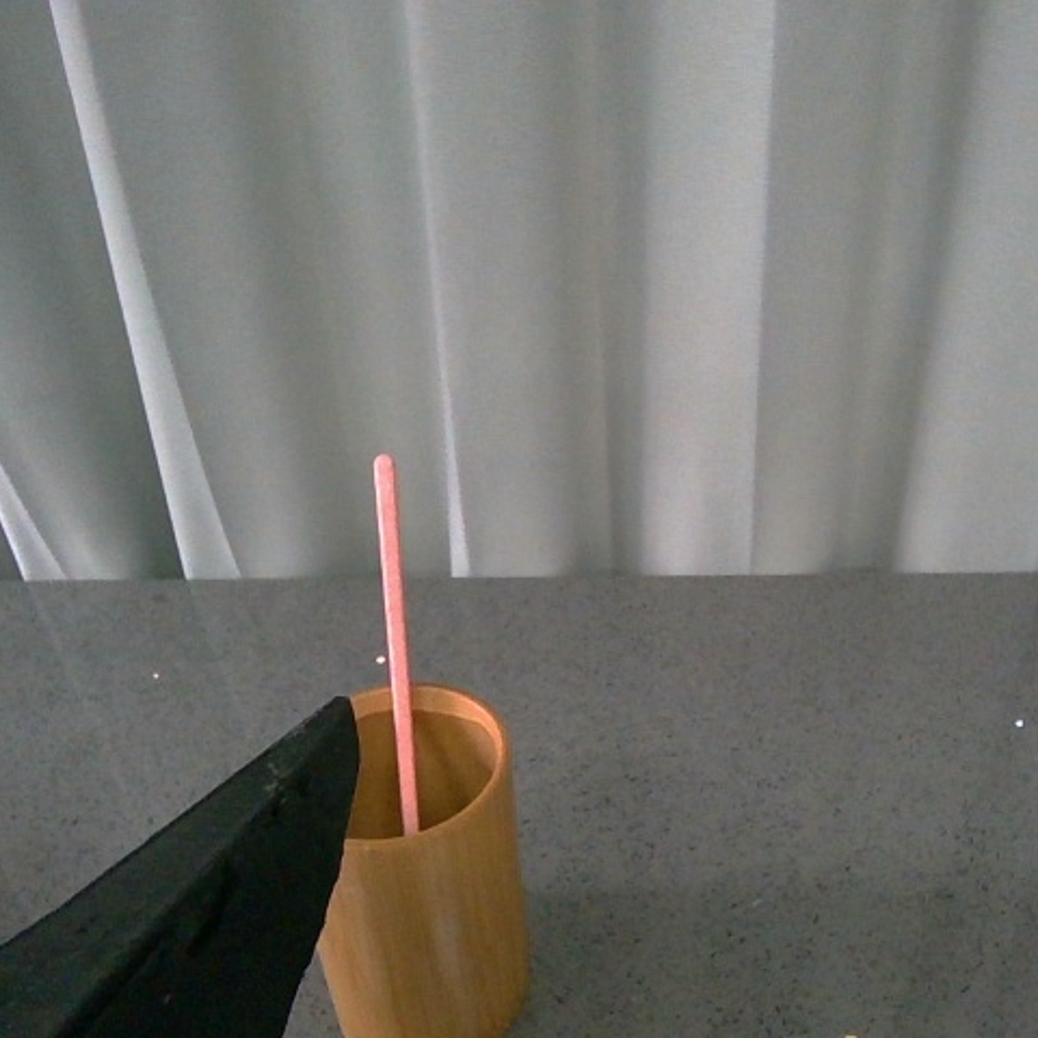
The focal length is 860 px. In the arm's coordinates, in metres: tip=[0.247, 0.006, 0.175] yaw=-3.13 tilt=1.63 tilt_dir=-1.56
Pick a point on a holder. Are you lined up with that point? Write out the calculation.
Holder: at (427, 863)
Going straight down, the gripper lands: below the picture
Error right in the picture ≈ -0.076 m
Error up in the picture ≈ 0.117 m
Picture right, in the arm's axes = (cos(yaw), sin(yaw)) = (cos(-3.13), sin(-3.13)) = (-1.000, -0.012)
Picture up, in the arm's axes = (-sin(yaw), cos(yaw)) = (0.012, -1.000)
Move = error right × picture right + error up × picture up = -0.076 × (-1.000, -0.012) + 0.117 × (0.012, -1.000) = (0.077, -0.116) m
Goal = tip + move = (0.247, 0.006) + (0.077, -0.116) = (0.324, -0.110) m
Length of the move = √(0.077² + (-0.116)²) = 0.139 m
Lined up (within 0.02 m)? 0.139 ≥ 0.02, so no
